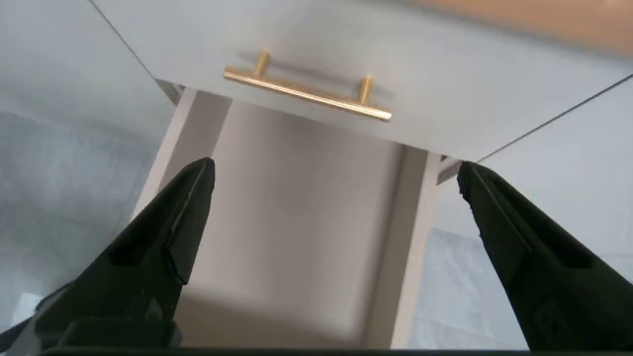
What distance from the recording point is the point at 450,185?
49.2cm

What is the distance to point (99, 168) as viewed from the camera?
2.924 ft

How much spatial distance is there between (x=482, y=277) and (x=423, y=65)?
2.598ft

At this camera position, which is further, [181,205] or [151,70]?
[151,70]

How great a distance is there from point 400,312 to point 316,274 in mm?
163

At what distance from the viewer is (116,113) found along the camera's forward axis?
54.0 cm

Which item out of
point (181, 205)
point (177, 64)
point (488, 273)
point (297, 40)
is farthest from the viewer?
point (488, 273)

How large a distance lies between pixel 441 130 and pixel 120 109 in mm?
485

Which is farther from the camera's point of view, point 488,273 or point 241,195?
point 488,273

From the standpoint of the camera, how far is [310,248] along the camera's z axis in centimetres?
53.7

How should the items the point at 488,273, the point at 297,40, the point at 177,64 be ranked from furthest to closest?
the point at 488,273 > the point at 177,64 > the point at 297,40

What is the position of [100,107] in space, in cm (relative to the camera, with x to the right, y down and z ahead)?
(-35.4, -11.3, 52.9)

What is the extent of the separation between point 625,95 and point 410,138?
0.571 ft

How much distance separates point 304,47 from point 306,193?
343mm

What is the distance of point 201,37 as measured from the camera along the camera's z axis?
257 millimetres

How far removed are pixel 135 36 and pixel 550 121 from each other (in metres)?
0.355

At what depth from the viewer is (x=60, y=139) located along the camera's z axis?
2.973 feet

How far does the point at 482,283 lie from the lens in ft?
2.744

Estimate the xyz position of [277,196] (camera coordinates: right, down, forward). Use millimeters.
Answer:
(-65, 35, 555)

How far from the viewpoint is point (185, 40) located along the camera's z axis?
26.8 centimetres

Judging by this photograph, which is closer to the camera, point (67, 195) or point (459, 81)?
point (459, 81)

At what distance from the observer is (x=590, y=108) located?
226 mm

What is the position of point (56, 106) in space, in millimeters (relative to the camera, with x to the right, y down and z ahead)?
(-480, -129, 595)
